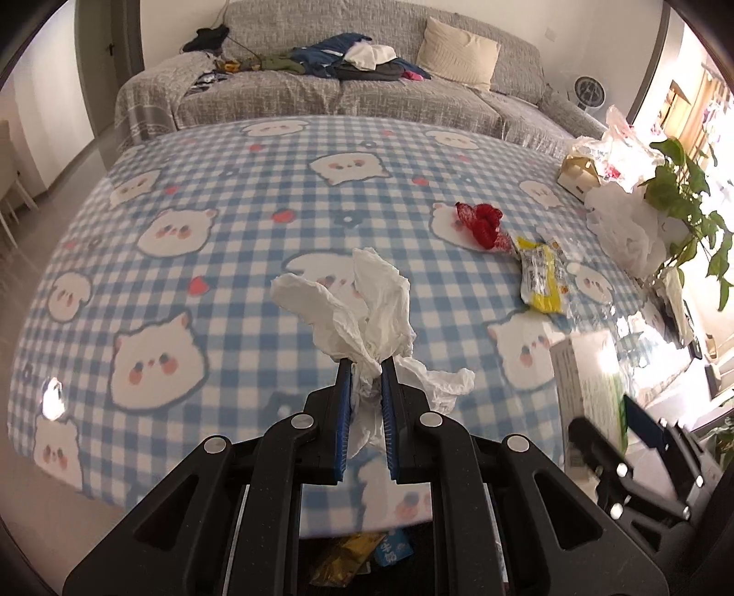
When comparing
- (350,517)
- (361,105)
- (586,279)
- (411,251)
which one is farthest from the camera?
(361,105)

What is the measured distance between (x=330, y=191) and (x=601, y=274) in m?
0.413

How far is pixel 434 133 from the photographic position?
18.53 inches

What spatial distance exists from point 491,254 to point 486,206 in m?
0.059

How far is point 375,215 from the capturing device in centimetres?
30.3

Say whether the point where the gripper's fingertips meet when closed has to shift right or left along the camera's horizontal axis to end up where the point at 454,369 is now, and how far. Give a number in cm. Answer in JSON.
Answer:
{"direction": "right", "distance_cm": 7.3}

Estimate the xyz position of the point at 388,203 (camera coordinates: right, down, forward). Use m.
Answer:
(0.028, -0.115, 0.318)

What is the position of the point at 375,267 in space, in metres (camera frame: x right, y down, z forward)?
(0.005, -0.016, 0.130)

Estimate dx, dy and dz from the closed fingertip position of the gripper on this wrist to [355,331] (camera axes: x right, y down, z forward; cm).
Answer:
(-0.4, -2.2, -1.0)

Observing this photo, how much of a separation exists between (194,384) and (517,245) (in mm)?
342

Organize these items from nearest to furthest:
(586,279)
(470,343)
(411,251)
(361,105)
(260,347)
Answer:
(260,347) → (470,343) → (411,251) → (586,279) → (361,105)

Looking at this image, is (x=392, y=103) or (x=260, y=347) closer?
(x=260, y=347)

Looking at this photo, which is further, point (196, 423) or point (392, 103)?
point (392, 103)

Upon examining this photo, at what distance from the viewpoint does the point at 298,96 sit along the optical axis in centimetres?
77.4

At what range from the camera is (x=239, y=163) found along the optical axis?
0.342 m

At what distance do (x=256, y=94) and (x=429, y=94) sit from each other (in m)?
0.632

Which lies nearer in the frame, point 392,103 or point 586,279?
point 586,279

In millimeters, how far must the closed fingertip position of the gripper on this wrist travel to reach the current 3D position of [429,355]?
103

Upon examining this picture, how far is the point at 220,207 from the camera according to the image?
28.6 centimetres

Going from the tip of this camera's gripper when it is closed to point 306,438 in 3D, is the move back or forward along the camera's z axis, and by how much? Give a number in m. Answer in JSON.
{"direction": "back", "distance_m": 0.061}

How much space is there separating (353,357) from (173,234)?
272 millimetres

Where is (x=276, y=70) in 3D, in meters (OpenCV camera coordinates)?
(-0.373, -0.980, 0.861)

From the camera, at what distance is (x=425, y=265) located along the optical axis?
10.67 inches

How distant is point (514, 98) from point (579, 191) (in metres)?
1.374

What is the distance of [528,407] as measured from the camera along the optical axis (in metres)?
0.201

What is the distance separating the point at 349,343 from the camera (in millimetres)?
117

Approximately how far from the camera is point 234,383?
0.187 m
